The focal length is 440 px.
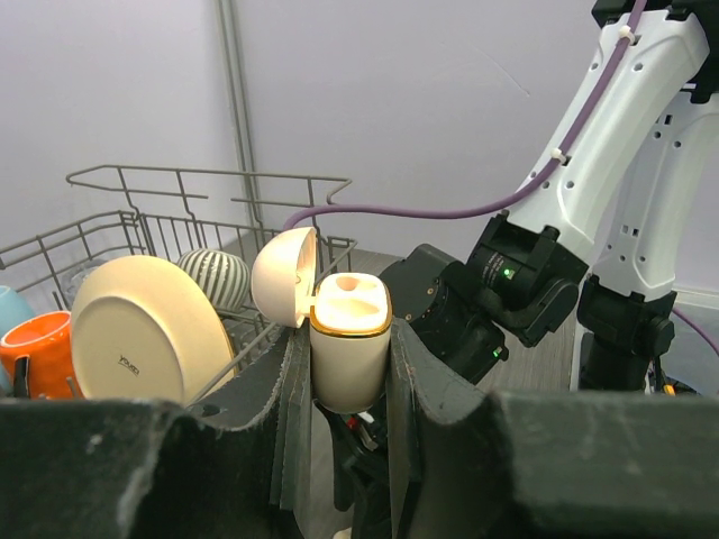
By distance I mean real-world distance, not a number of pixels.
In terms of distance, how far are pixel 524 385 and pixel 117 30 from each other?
2.634 feet

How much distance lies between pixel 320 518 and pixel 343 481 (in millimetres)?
61

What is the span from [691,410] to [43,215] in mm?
783

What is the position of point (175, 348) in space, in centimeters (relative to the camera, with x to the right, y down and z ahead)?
(-14.8, 6.1, 35.2)

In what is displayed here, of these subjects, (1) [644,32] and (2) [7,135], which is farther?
(2) [7,135]

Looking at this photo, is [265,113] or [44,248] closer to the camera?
[44,248]

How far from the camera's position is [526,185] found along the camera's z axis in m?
0.340

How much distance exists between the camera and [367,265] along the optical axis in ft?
2.822

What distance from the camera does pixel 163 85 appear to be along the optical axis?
2.583 ft

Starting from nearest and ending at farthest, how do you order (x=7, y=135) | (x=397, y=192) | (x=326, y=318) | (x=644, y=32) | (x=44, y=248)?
(x=326, y=318) → (x=644, y=32) → (x=7, y=135) → (x=44, y=248) → (x=397, y=192)

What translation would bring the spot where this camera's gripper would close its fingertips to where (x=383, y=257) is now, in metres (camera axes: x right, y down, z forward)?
(0.050, -0.047, 0.736)

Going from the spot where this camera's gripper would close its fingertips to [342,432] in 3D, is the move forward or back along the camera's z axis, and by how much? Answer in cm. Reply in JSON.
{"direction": "forward", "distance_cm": 15.9}

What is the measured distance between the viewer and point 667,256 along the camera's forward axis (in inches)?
16.83

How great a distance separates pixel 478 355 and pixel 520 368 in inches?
11.18

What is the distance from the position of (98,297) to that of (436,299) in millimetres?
291

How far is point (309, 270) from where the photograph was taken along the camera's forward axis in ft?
0.449

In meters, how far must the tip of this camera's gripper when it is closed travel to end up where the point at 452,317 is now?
0.170

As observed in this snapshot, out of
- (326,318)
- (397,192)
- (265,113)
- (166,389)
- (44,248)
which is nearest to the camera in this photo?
(326,318)

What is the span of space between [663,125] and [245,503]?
0.451 m

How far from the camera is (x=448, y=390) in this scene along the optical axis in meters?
0.084

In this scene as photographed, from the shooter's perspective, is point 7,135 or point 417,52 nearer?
point 7,135

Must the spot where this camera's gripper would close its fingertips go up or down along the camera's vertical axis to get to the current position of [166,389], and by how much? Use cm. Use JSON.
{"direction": "down", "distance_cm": 7.9}

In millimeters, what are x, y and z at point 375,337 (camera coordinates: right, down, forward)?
(4, 17, 115)

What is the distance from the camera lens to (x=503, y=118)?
735 millimetres

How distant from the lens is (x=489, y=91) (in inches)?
28.70

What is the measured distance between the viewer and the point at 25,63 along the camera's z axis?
58.7cm

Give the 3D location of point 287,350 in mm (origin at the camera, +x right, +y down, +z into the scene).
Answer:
(-18, 19, 109)
